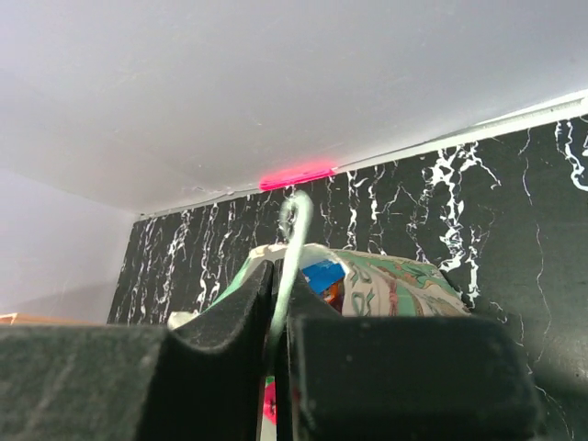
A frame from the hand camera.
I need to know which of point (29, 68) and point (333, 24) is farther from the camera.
point (29, 68)

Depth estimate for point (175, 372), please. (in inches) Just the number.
1.2

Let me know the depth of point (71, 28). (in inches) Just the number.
15.7

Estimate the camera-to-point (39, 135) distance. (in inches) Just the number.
25.8

